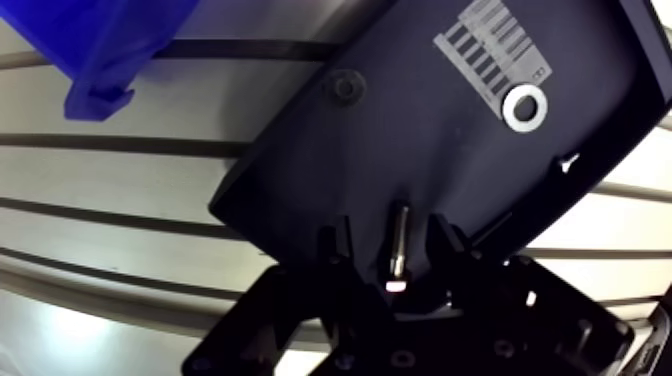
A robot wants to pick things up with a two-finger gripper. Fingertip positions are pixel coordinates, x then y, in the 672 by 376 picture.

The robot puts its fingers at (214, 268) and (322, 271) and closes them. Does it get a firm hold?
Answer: No

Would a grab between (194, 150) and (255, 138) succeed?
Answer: No

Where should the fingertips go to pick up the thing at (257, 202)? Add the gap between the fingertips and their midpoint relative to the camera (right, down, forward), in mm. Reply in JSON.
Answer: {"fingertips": [[221, 231], [288, 162]], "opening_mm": 55, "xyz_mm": [-33, 4, 184]}

